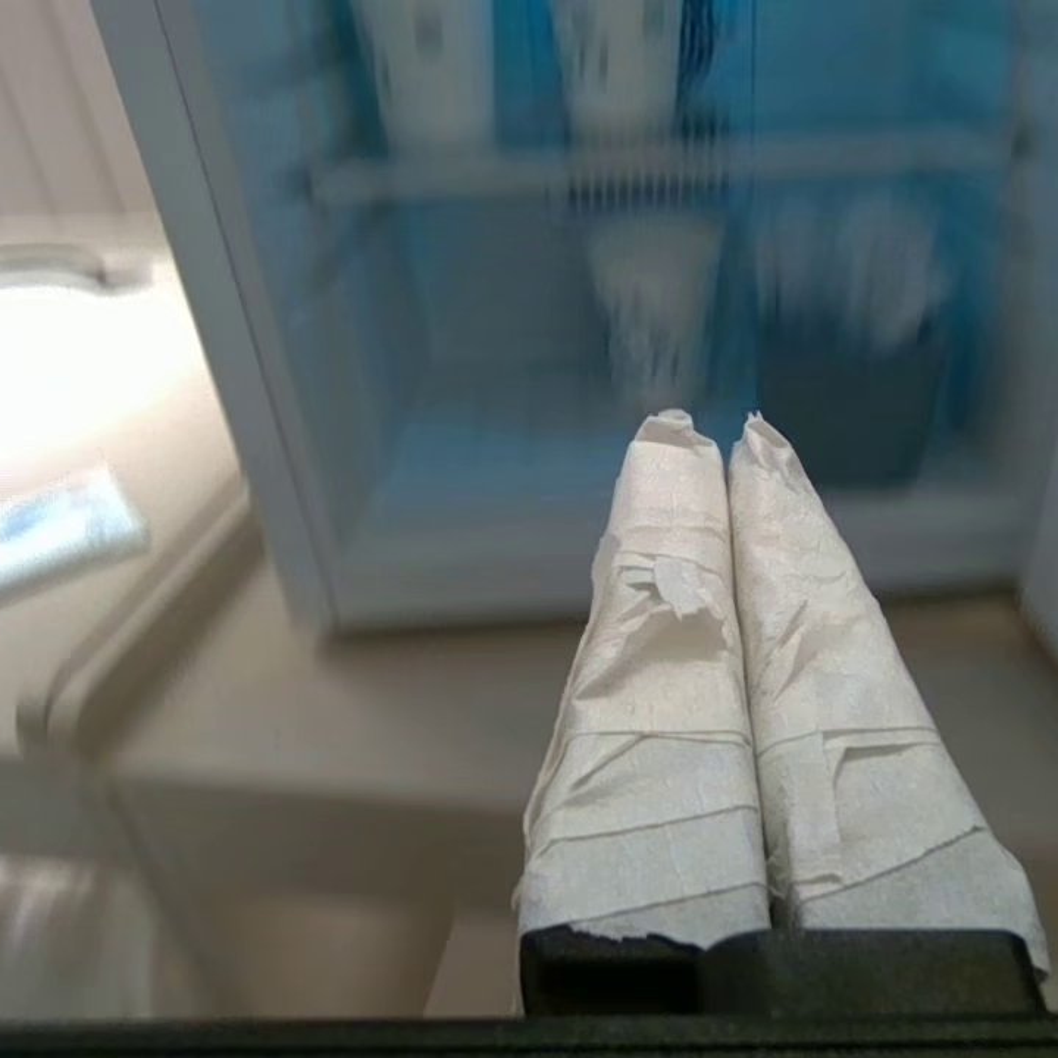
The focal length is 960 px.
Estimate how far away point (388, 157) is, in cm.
44.6
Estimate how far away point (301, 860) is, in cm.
43.2
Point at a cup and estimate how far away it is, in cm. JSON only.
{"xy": [416, 71], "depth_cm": 42.1}
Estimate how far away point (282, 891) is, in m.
0.46
